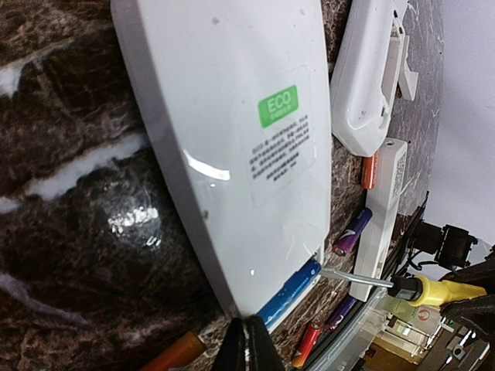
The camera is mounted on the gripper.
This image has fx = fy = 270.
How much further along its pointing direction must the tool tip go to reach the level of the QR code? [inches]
approximately 3.7 inches
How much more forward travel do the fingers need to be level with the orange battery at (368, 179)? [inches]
approximately 3.3 inches
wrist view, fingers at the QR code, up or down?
up
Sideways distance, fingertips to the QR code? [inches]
4.3 inches to the right
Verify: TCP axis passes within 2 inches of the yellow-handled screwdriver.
nope
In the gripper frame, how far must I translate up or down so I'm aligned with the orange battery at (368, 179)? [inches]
1.0 inches up
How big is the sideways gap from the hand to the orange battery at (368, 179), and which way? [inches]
3.1 inches to the right
